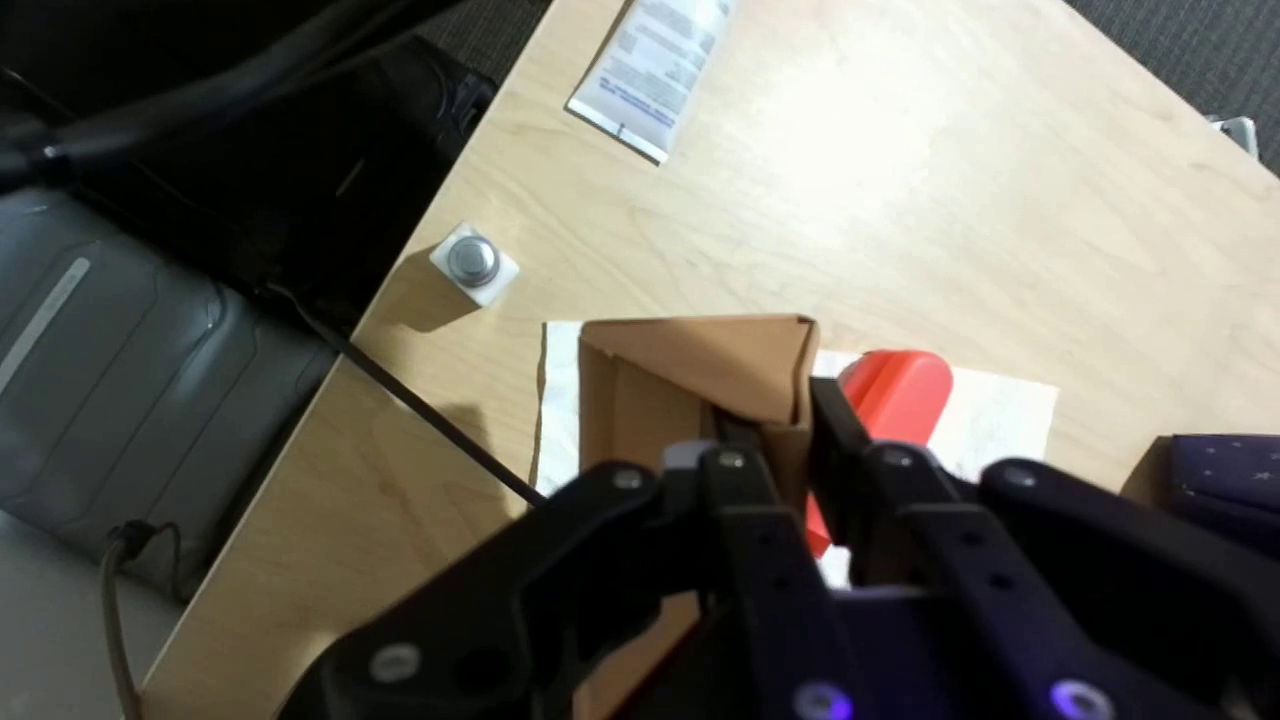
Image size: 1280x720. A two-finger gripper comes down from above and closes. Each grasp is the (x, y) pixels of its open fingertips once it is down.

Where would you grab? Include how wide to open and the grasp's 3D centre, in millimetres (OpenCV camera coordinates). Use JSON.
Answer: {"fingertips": [[414, 432], [452, 384]], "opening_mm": 28, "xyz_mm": [-99, 22, 344]}

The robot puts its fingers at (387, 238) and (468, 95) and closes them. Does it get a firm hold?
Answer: No

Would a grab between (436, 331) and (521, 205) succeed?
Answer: Yes

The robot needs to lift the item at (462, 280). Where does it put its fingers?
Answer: [[440, 305], [509, 225]]

